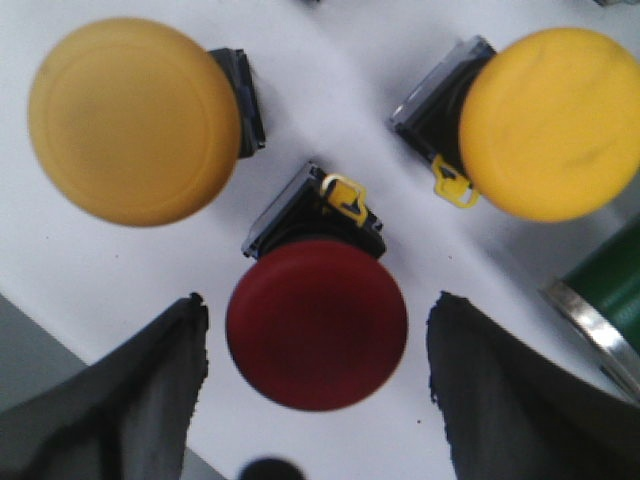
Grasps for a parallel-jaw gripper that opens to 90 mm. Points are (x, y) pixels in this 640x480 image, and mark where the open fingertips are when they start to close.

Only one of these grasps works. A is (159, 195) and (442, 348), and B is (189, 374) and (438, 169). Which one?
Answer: B

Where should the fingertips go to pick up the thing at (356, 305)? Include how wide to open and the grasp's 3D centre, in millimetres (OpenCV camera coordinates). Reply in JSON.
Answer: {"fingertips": [[196, 290], [424, 266]], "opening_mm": 60, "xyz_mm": [-2, 16, 129]}

